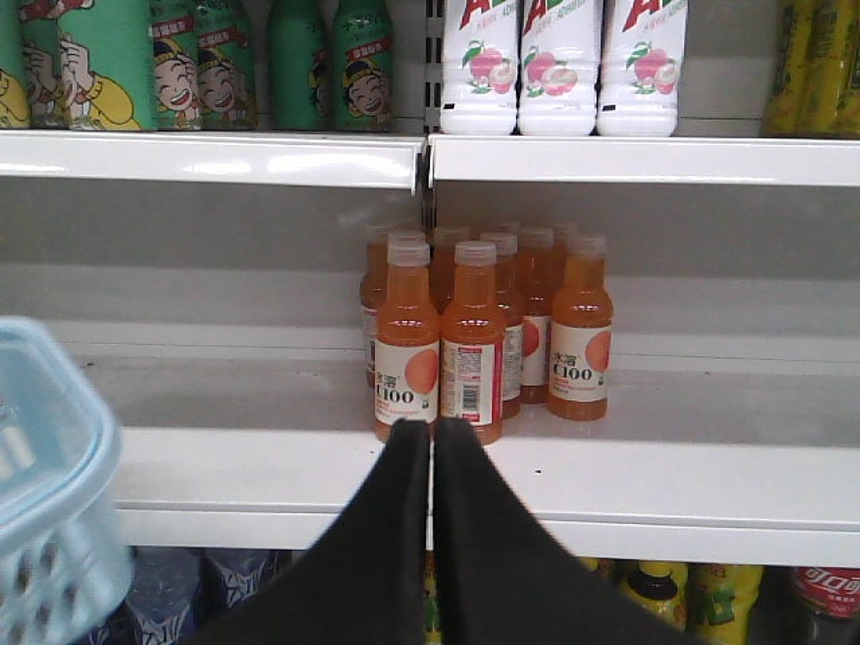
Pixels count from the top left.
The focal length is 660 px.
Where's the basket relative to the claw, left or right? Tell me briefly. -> It's left for the basket.
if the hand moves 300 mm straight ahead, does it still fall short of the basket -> No
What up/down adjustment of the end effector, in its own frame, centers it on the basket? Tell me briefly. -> Move 150 mm down.
